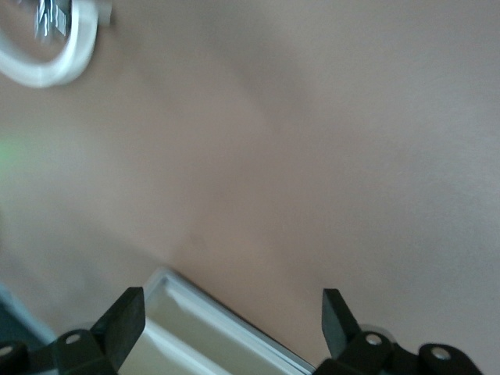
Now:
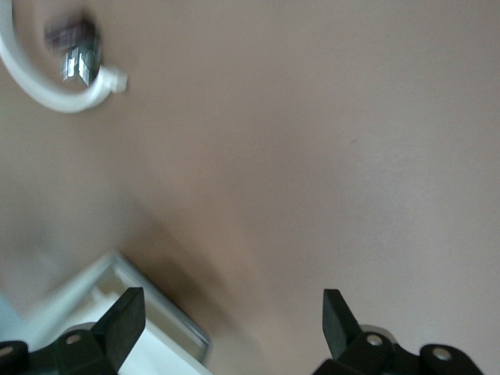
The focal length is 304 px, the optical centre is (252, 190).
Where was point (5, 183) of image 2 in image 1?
[31, 213]
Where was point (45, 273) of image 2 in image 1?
hidden
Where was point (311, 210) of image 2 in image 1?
[426, 104]
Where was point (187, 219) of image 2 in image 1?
[238, 189]
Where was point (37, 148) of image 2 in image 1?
[45, 154]
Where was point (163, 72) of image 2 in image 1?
out of view
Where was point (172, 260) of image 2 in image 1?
[234, 260]
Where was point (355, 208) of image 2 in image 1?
out of view
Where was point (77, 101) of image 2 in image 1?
[60, 61]
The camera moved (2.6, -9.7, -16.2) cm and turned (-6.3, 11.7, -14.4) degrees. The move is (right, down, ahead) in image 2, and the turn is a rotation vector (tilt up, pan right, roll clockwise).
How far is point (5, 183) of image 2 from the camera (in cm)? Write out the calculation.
Match in image 1: (31, 213)
Lens distortion: small
With the camera's turn undone = (31, 213) rotated by (6.3, -11.7, 14.4) degrees = (-78, 105)
Shift in x = -78 - 5 = -83 px
Pixels from centre = -78 - 252 = -330 px
Depth = (focal length * move right - pixels from centre * move ahead) / shift = (304 * 2.6 - (-330) * (-16.2)) / (-83) = (790.4 - 5346) / (-83) = -4555.6 / (-83) = 54.9 cm
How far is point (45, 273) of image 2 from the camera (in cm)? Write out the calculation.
Match in image 1: hidden, so can't triangulate
Depth ≈ 66.1 cm
